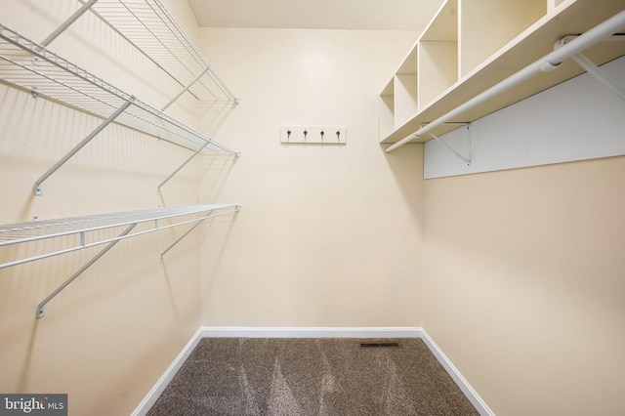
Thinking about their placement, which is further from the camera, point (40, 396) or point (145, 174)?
point (145, 174)

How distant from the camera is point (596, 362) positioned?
752 mm

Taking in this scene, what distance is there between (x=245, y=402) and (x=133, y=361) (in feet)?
2.00

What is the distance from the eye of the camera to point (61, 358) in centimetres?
80

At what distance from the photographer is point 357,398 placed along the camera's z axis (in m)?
1.32

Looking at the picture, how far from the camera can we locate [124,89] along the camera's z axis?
1.05 metres

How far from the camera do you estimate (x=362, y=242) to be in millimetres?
1863

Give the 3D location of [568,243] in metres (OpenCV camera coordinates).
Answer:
(0.91, 0.13, 0.83)

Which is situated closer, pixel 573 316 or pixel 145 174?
pixel 573 316

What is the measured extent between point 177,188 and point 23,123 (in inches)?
32.5

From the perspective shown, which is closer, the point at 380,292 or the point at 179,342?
the point at 179,342

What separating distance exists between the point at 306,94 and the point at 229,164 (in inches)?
31.6

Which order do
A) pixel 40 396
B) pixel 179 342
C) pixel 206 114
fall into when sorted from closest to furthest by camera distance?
pixel 40 396 < pixel 179 342 < pixel 206 114

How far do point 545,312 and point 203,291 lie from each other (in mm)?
2005

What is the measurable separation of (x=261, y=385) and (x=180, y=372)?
542 millimetres

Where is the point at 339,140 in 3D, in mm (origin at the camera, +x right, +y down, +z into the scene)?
(207, -524, 1824)

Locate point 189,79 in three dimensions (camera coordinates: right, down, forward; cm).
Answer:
(-84, -88, 162)

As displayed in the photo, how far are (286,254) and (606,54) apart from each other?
178 cm

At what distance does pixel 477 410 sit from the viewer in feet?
4.09

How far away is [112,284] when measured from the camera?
1004 millimetres

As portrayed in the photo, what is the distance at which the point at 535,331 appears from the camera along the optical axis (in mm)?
949

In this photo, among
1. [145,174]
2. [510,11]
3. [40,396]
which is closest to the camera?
[40,396]

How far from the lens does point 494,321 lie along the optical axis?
3.78 ft
